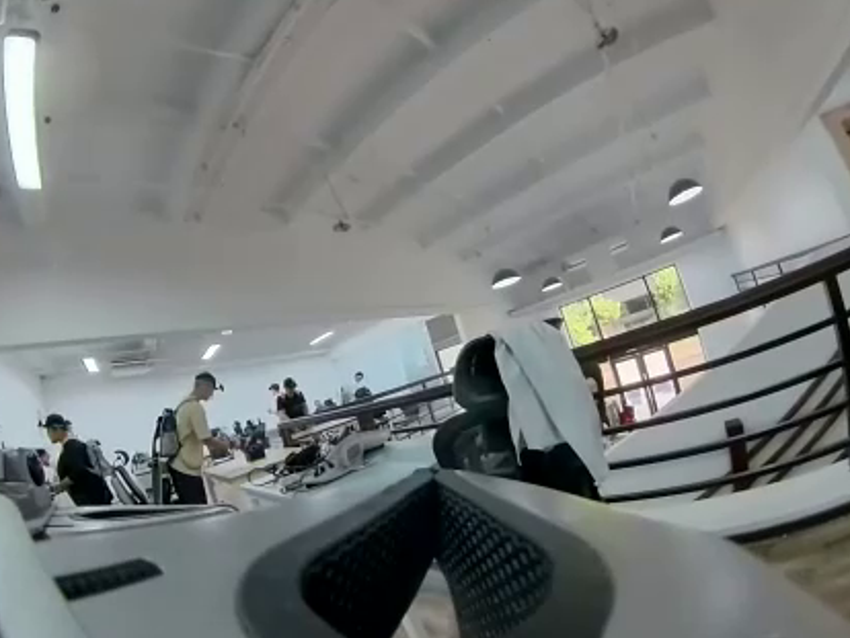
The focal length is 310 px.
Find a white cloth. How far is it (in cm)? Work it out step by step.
Pixel: (549, 413)
Opposite edges: (509, 412), (589, 396)
Apparent size = √((589 - 509)² + (412 - 396)²) = 82 px
Real size ≈ 17.6 cm
Distance = focal length · real size / apparent size = 310 · 17.6 / 82 = 66.5 cm
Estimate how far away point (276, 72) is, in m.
1.88
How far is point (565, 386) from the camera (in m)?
0.61
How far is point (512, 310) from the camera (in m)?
6.87
